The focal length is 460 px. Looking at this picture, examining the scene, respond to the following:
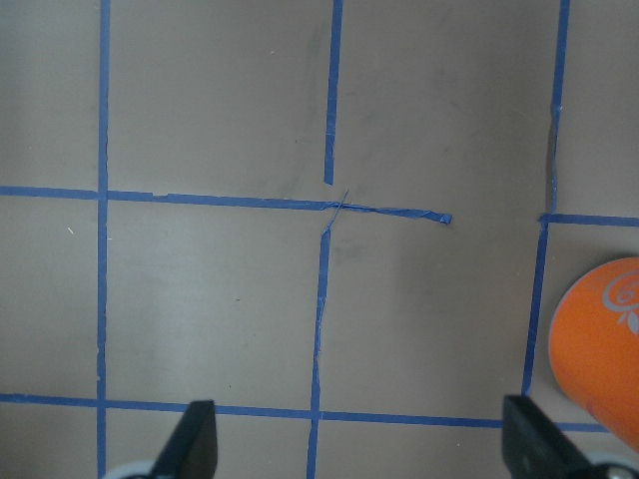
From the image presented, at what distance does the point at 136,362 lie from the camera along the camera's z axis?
0.53 metres

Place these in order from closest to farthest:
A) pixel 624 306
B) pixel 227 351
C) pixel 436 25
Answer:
pixel 624 306 < pixel 436 25 < pixel 227 351

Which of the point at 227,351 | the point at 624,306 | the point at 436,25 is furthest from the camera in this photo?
the point at 227,351

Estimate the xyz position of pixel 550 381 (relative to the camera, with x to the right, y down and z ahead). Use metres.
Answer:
(0.261, 0.160, 0.525)

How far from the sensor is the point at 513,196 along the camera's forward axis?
0.50m

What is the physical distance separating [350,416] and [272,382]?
99 mm

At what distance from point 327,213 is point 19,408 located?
1.384 feet

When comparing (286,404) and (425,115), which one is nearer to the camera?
(425,115)

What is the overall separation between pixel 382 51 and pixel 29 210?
16.45 inches

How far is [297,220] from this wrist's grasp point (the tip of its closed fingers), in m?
0.36

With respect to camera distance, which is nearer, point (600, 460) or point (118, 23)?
point (118, 23)

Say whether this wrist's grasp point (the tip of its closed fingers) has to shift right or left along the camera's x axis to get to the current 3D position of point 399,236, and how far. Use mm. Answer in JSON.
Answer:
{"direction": "right", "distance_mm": 74}

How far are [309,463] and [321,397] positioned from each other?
0.269ft

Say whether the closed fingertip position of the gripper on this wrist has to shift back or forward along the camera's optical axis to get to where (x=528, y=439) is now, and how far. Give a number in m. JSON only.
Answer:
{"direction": "back", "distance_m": 0.034}

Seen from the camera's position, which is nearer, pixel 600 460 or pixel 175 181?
pixel 175 181

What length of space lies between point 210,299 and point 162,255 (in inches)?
2.81

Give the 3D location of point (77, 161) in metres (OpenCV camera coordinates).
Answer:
(-0.263, -0.086, 0.499)

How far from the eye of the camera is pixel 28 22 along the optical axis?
0.48m

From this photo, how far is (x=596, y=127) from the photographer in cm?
49.1

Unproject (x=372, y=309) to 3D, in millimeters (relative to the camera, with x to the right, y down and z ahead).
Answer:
(58, 77, 516)

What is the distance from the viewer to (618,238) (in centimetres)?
50.5

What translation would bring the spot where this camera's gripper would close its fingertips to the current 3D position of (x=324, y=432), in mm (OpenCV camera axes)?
(-7, 163, 373)

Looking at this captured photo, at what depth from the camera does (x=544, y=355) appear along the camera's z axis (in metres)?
0.52

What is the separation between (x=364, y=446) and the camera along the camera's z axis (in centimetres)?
53.6

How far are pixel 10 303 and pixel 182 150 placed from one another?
26.2 centimetres

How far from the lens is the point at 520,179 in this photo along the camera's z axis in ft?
1.64

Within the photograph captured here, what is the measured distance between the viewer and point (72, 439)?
0.54 meters
